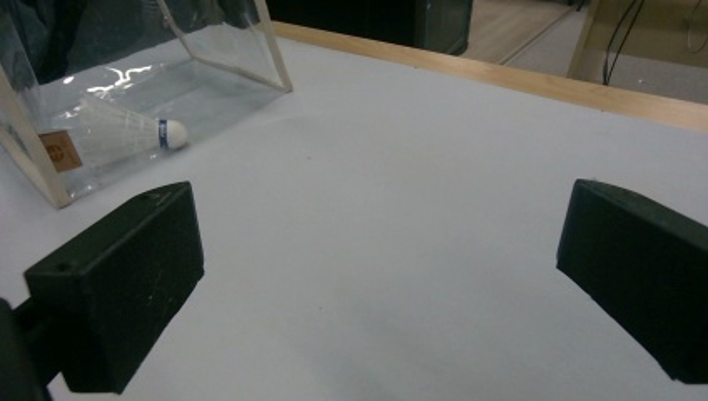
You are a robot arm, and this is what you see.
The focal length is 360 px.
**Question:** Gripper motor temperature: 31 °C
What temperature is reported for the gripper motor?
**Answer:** 31 °C.

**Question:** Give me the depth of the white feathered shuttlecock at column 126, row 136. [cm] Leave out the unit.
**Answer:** 36.2

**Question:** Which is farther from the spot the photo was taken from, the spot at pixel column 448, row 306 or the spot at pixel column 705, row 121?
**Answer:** spot at pixel column 705, row 121

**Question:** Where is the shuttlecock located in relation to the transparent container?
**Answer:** The shuttlecock is inside the transparent container.

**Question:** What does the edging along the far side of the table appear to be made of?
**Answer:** Light-coloured wood.

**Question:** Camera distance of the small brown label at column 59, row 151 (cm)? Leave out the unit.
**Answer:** 27.8

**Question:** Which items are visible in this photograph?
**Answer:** A shuttlecock, a transparent container with pale edges, a small brown label, a pale tabletop and two black gripper fingers are visible.

